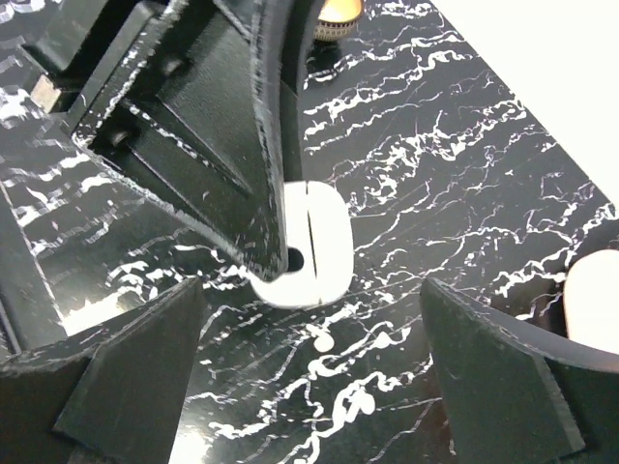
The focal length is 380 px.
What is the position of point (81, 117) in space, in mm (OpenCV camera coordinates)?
(-70, -36, 113)

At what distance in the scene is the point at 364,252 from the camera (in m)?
0.437

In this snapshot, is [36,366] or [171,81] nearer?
[36,366]

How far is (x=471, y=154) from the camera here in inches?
21.32

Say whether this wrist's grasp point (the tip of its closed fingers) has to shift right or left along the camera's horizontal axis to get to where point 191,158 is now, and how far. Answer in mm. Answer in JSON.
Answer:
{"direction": "left", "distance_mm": 39}

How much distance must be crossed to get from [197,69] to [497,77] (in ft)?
2.140

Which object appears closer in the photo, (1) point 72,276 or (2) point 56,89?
(2) point 56,89

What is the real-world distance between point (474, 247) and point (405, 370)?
185 millimetres

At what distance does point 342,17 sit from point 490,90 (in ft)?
0.901

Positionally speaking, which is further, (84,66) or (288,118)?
(288,118)

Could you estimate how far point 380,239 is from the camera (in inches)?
17.71

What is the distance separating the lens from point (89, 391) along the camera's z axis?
0.075 metres

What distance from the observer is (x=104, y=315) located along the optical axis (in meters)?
0.349

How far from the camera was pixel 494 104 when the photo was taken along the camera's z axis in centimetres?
59.8

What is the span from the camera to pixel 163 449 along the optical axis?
110mm

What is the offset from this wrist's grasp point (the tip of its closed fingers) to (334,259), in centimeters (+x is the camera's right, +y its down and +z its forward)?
(1.0, -1.0, 0.5)

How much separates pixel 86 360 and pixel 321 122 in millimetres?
464

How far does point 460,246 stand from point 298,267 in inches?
14.63

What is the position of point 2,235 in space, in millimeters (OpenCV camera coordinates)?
(-297, -1, 358)

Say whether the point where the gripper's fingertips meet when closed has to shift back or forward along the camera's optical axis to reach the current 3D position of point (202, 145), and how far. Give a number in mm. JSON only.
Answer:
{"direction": "back", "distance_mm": 23}

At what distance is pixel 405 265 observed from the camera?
44.4 cm

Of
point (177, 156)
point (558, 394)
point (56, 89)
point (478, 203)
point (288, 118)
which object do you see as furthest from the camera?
point (478, 203)

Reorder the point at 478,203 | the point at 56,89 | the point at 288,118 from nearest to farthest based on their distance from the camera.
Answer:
the point at 56,89 < the point at 288,118 < the point at 478,203

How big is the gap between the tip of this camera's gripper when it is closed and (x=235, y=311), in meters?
0.247

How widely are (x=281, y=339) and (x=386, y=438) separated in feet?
0.452

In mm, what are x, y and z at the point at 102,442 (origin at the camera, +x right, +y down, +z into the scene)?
(-45, 44, 79)

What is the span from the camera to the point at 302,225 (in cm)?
14.8
